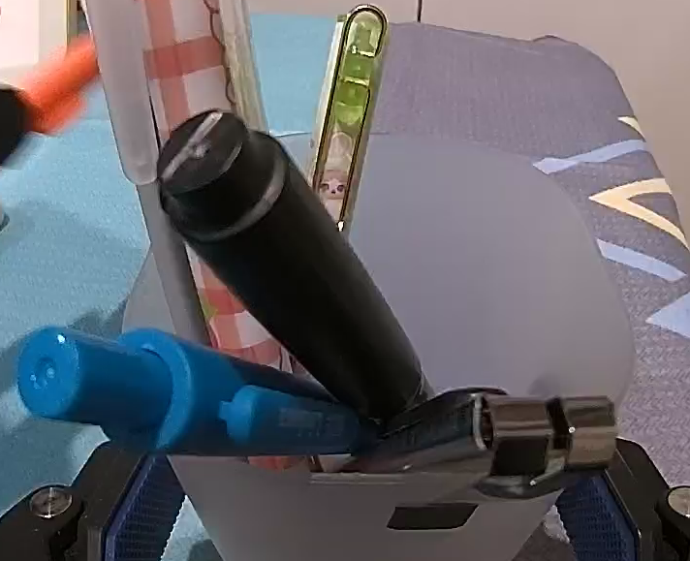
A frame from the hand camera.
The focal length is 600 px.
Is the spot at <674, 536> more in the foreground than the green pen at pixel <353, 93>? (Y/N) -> Y
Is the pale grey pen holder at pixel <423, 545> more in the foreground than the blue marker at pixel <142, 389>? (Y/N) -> N
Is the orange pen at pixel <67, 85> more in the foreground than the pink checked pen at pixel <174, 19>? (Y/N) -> N
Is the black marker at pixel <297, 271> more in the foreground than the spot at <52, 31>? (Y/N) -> Y
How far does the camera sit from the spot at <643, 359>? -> approximately 0.186 m
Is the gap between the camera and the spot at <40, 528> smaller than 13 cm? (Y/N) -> Y
